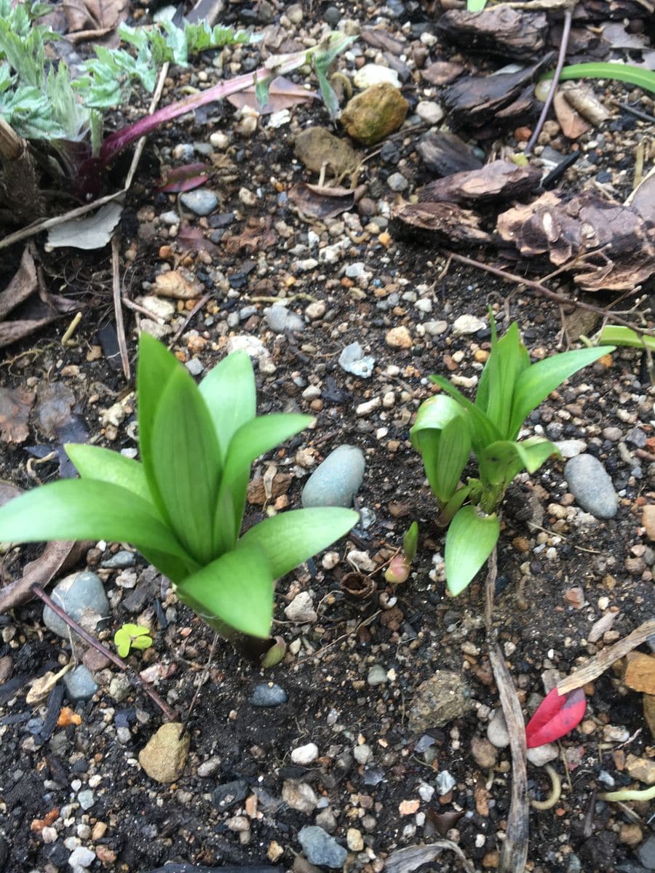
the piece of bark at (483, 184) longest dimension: 2.1 inches
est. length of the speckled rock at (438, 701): 1.0 inches
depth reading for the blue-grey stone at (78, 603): 15.4 inches
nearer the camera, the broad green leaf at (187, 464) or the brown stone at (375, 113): The broad green leaf
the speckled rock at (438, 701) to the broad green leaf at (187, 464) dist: 5.3 inches
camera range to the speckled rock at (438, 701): 14.5 inches
